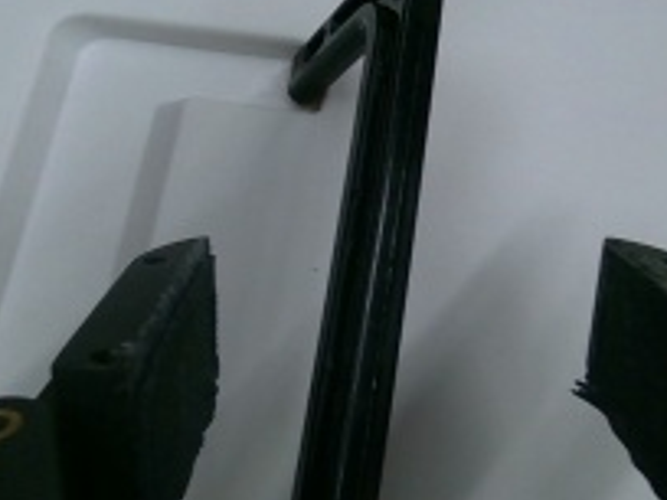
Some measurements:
Question: Which one is deeper in the image, the lid near (583, 129) or the handle near (380, 227)?
Answer: the lid

Question: Of the point at (573, 14) and the point at (289, 439), which lies nearer to the camera?
Answer: the point at (289, 439)

Question: Going by depth from the camera, is the point at (662, 285) the nearer one relative to the point at (573, 76)?
Answer: yes

